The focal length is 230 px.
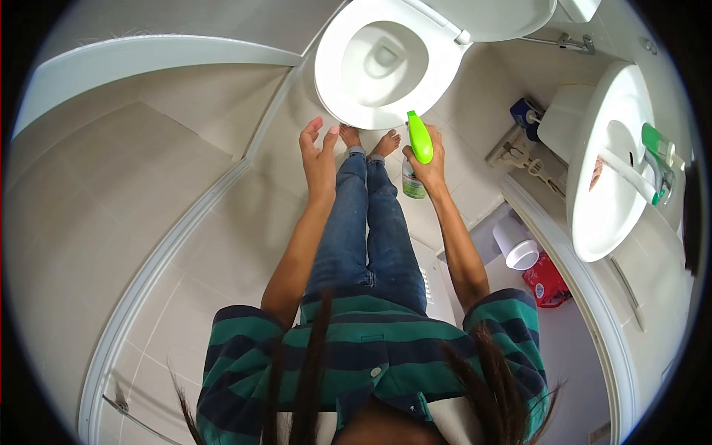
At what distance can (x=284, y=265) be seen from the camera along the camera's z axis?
13.24 inches

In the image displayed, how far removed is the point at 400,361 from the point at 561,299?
1635mm

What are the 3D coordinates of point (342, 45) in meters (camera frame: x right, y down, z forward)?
(-0.021, -0.451, 0.465)

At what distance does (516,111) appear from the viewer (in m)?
0.751

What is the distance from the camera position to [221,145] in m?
0.973

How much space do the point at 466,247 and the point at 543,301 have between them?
139.2 centimetres

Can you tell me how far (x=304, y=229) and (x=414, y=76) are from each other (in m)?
0.655

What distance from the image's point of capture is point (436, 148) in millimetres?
368

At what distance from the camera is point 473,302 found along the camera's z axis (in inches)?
13.28

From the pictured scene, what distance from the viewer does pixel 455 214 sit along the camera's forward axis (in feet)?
1.205

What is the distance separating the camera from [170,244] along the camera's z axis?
0.537 metres

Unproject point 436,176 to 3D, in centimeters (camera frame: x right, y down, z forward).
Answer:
(14.9, -7.4, 37.3)

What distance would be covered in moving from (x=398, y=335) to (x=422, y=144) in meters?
0.298

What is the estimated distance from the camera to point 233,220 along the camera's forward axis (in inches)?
31.88

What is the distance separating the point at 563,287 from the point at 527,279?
40.0 centimetres

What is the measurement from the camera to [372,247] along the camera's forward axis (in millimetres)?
621

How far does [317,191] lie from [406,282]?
0.295 metres

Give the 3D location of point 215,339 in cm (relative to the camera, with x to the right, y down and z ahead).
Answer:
(-17.3, 15.6, 22.6)
